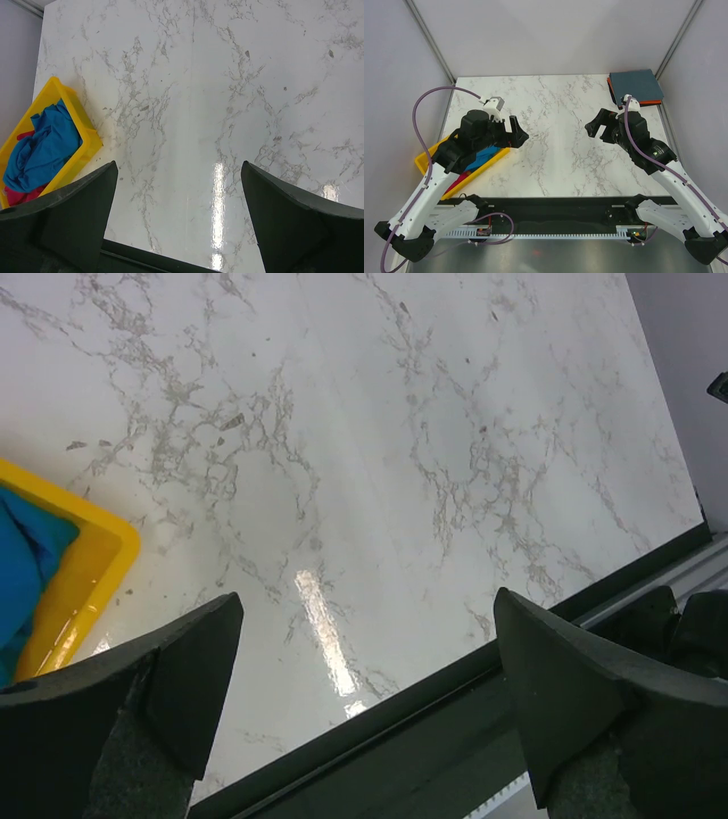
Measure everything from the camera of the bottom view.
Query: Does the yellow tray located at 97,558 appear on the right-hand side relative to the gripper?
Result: no
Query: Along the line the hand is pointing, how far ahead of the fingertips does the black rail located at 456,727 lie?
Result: 7.1 centimeters
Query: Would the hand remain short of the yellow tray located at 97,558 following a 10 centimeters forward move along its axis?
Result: yes
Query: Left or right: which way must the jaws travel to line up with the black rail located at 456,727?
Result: right
